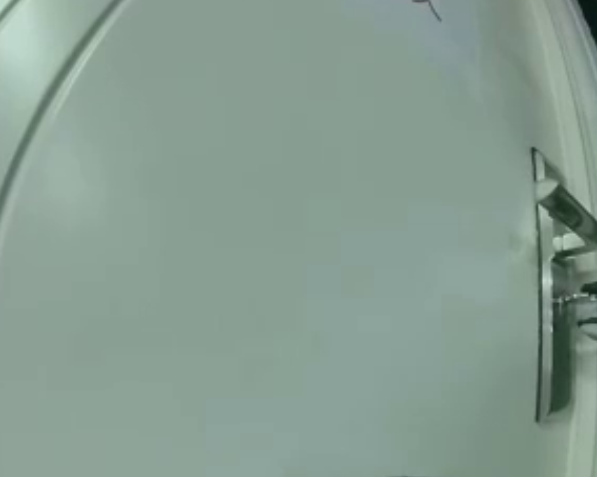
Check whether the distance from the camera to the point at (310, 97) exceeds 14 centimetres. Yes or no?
yes
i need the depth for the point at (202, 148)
Approximately 20.6 centimetres.
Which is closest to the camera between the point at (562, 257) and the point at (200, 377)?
The point at (200, 377) is in front.
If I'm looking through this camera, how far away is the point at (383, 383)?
18.9 centimetres from the camera.
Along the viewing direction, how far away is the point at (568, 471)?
20.2 centimetres or so.
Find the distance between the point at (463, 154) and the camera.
28.0 centimetres or so.
